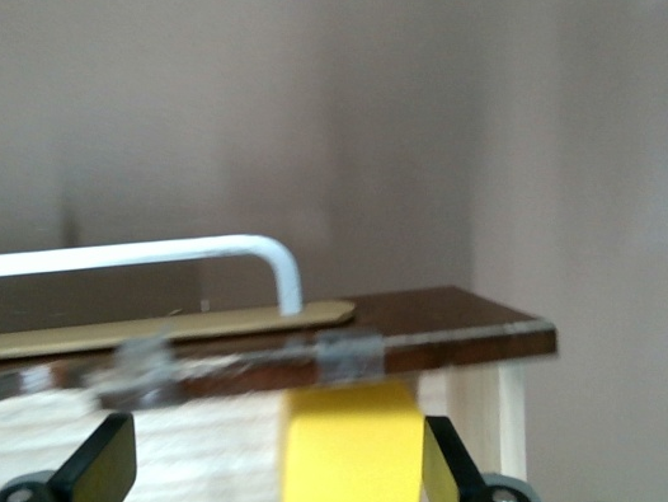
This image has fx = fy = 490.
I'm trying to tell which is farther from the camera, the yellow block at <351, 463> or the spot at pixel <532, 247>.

The spot at pixel <532, 247> is the farther one.

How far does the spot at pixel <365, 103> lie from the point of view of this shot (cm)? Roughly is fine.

Its depth is about 32 centimeters.

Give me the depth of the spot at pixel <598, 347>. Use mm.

372 millimeters, roughly.

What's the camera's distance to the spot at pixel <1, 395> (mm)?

Estimated at 158 millimeters.

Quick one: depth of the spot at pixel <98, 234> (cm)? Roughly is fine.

About 31 centimeters.

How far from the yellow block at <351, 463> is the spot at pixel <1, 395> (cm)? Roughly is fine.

Just about 14 centimeters.

